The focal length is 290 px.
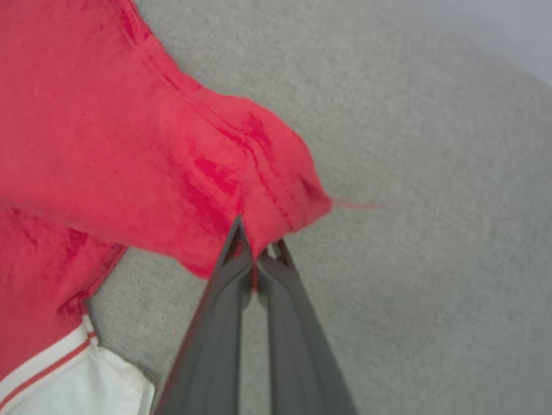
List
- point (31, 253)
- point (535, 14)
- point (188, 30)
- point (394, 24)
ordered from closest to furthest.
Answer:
point (31, 253) < point (188, 30) < point (394, 24) < point (535, 14)

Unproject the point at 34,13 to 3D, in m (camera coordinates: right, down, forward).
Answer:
(-0.170, -0.137, 0.181)

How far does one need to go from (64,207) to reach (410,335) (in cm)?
24.6

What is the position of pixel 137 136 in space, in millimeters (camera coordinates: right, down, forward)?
(-93, -48, 186)

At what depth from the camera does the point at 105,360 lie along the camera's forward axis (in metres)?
0.17

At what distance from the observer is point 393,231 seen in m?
0.21

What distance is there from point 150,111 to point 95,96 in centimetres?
4.0

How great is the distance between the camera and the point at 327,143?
0.678 feet

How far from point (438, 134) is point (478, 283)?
113mm

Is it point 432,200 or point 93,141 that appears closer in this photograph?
point 93,141

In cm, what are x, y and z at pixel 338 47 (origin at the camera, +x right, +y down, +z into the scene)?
(4.8, -12.1, 22.2)

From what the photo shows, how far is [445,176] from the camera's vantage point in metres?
0.22

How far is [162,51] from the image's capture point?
194 millimetres

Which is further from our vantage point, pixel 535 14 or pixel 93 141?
pixel 535 14

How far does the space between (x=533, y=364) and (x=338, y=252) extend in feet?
0.58

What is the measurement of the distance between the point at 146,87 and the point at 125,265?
0.395ft

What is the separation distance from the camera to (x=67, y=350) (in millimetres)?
163

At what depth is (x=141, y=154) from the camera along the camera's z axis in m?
0.18

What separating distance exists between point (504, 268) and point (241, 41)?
0.841ft

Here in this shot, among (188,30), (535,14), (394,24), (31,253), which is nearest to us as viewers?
(31,253)

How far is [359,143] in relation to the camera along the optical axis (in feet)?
0.69

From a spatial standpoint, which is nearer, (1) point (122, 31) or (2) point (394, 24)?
(1) point (122, 31)

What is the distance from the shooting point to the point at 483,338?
8.49 inches
